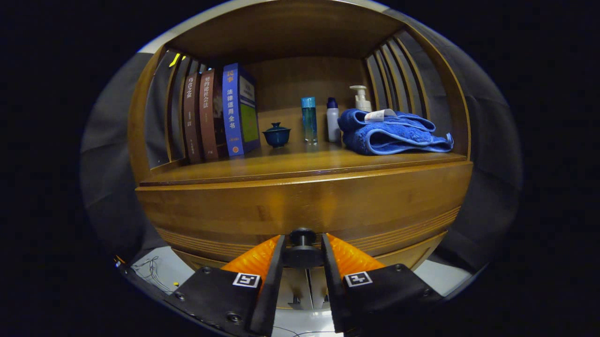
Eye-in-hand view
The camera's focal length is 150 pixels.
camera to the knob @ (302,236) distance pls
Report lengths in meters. The camera is 0.129 m from the knob @ (302,236).
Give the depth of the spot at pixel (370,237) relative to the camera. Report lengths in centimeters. 13.9 cm from the camera.
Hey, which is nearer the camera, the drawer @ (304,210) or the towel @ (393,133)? The drawer, it seems.
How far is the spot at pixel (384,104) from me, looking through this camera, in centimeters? Maybe 38.2 cm.
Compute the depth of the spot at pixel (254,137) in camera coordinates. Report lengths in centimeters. Somewhere near 39.5 cm.
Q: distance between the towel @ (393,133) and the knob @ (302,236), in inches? Around 6.9 in, point to point.
